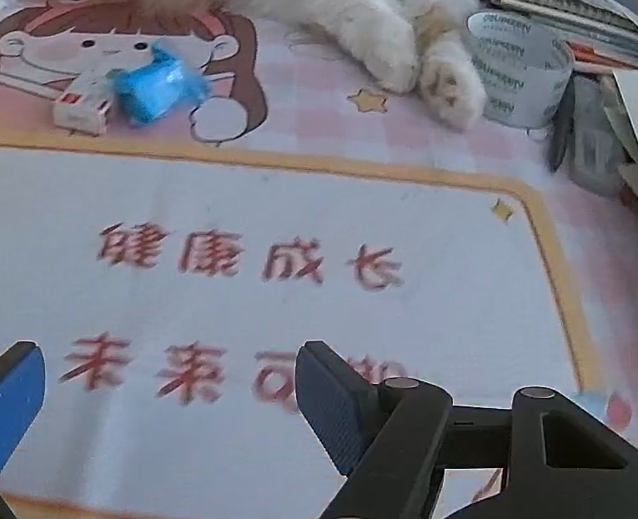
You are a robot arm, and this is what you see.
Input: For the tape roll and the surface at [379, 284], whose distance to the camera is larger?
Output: tape roll
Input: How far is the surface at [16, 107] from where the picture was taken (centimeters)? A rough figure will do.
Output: 32
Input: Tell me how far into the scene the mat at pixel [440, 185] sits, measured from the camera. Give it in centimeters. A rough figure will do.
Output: 33
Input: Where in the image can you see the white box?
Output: [83, 106]
